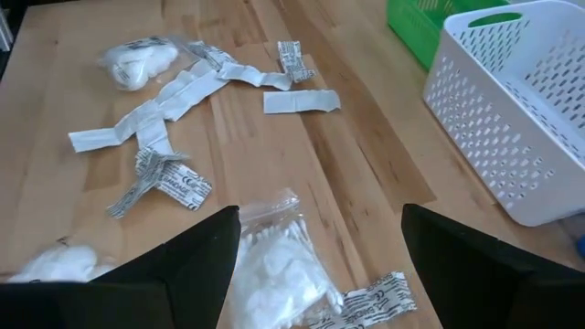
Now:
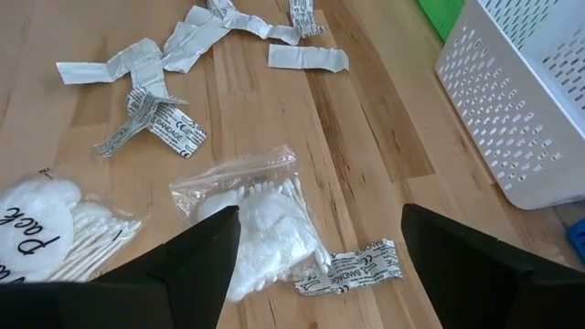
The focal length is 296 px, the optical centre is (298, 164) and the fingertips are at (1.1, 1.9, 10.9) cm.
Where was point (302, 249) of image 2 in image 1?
[313, 292]
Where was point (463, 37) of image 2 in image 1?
[444, 68]
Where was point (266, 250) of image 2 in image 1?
[278, 296]
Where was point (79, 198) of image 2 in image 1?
[96, 263]
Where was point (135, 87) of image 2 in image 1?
[142, 147]
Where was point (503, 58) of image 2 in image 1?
[482, 85]
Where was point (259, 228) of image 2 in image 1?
[269, 275]
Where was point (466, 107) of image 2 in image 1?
[458, 131]
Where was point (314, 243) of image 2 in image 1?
[325, 284]
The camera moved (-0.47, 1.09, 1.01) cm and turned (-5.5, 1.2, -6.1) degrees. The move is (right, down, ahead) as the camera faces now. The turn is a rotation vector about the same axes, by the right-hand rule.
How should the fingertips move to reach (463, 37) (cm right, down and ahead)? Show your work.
Same point in image 1: (444, 68)
Lens distortion: small
With the camera's turn undone = (444, 68) rotated by (5.5, -1.2, 6.1) degrees = (452, 53)
Parallax in y = 53 - 37 = 16 px
Pixels from centre = 53 - 164 = -111 px
Depth = (focal length * move down - pixels from centre * move ahead) / parallax = (296 * 1.09 - (-111) * 1.01) / 16 = (322.64 - (-112.11)) / 16 = 434.75 / 16 = 27.2 cm
Right of the camera ≈ 15.4 cm
Down from the camera ≈ -11.8 cm
From the fingertips = (right, down, depth) - fingertips = (15.4, -11.8, 27.2) - (1.1, 1.9, 10.9) = (14.3, -13.7, 16.3) cm
Would closing now pinch that exact spot? no
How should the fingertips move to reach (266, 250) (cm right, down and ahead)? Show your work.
Same point in image 1: (278, 296)
Lens distortion: small, but the shift is too small to rely on once the turn is undone
Estimated depth ≈ 18.5 cm
Right of the camera = (x - centre x) * depth / focal length = (266 - 298) * 18.5 / 296 = -2.0 cm
Down from the camera = (y - centre y) * depth / focal length = (250 - 164) * 18.5 / 296 = 5.4 cm
From the fingertips = (right, down, depth) - fingertips = (-2.0, 5.4, 18.5) - (1.1, 1.9, 10.9) = (-3.1, 3.5, 7.6) cm
Would closing now pinch that exact spot? no
